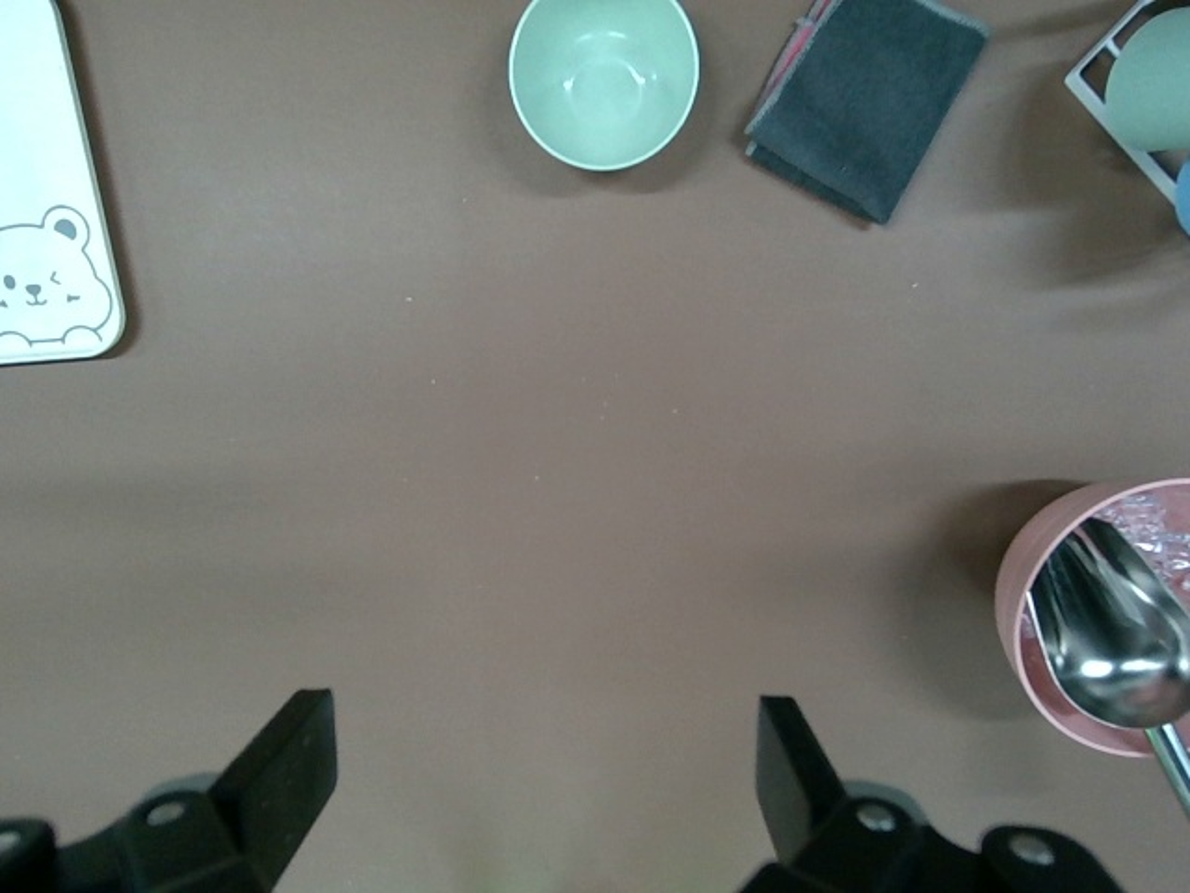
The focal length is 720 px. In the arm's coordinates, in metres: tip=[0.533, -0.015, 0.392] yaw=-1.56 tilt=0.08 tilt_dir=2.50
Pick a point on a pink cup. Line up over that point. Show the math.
Pink cup: at (1047, 529)
Going straight down, the gripper lands at: (603, 437)
Gap right in the image: about 0.294 m
Gap up in the image: about -0.049 m
Image right, in the arm's axes = (cos(yaw), sin(yaw)) = (cos(-1.56), sin(-1.56)) = (0.011, -1.000)
Image up, in the arm's axes = (-sin(yaw), cos(yaw)) = (1.000, 0.011)
Move = gap right * image right + gap up * image up = 0.294 * (0.011, -1.000) + (-0.049) * (1.000, 0.011) = (-0.046, -0.295) m
Goal = tip + move = (0.533, -0.015) + (-0.046, -0.295) = (0.487, -0.310) m
Distance to move = sqrt((-0.046)^2 + (-0.295)^2) = 0.299 m
Already lined up (within 0.02 m)? 0.299 >= 0.02, so no
